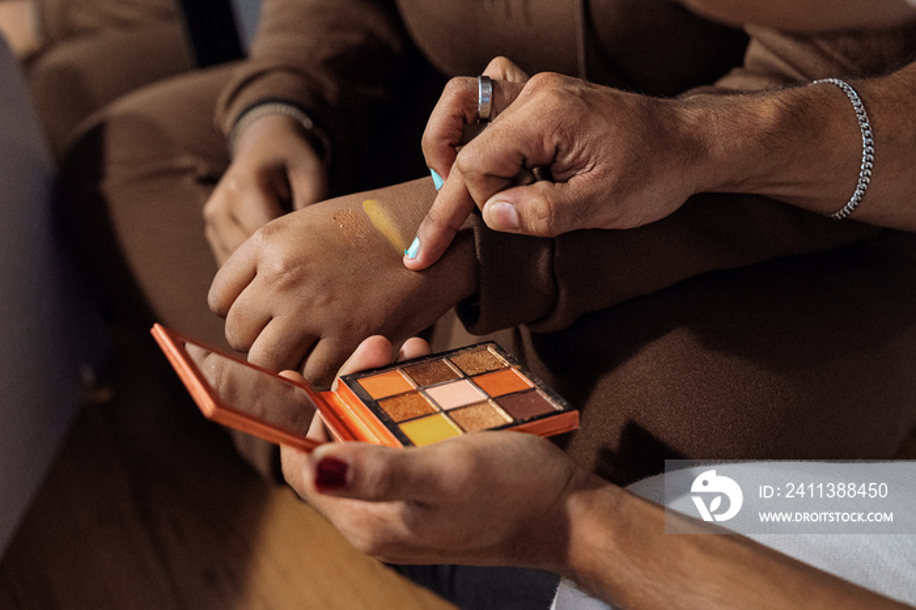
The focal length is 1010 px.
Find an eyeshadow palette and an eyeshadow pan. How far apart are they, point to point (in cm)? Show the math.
Eyeshadow palette: at (372, 395), depth ≈ 38.9 cm
Eyeshadow pan: at (479, 416), depth ≈ 38.3 cm
Gap across the image ≈ 4.2 cm
Depth gap = 38.9 - 38.3 = 0.6 cm
Straight-line distance = sqrt(gap across the image^2 + depth gap^2) = sqrt(4.2^2 + 0.6^2) = 4.2 cm
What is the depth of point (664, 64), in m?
0.521
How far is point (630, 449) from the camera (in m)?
0.446
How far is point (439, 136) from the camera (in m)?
0.433
